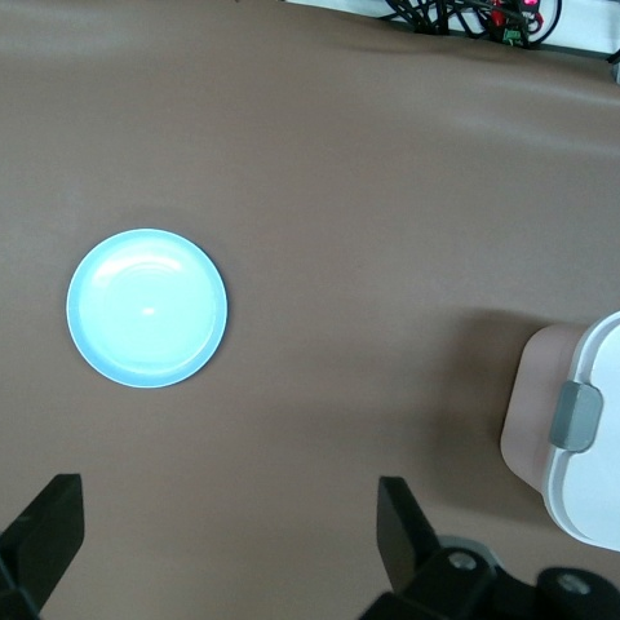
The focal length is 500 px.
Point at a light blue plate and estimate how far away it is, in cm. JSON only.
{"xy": [146, 293], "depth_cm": 59.1}
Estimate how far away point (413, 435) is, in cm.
62.7
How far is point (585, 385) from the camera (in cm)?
47.3
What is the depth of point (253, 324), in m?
0.609
